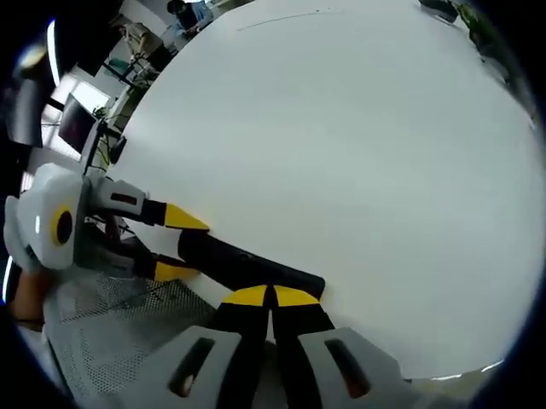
How far apart are the spot at pixel [393, 170] and the spot at pixel [136, 123] in real space, point to point?
=> 25.9 inches
Let me check the distance from the spot at pixel [328, 164] to the spot at pixel [187, 269].
=> About 6.7 inches.
Depth to the spot at pixel [181, 180], please.
=> Roughly 8.8 inches from the viewpoint.
What is the range offset of the spot at pixel [212, 212] behind the spot at pixel [393, 170]?
=> Around 2.5 inches, I think.
Where along the depth axis is the spot at pixel [328, 164], counting from the camera?
=> The spot at pixel [328, 164] sits about 5.8 inches away.
I'm trying to tell which is farther from the camera, the spot at pixel [136, 123] or the spot at pixel [287, 227].
=> It would be the spot at pixel [136, 123].
Tell me how far into the scene the spot at pixel [187, 269] sits, measured from the camera.
=> Around 6.3 inches.
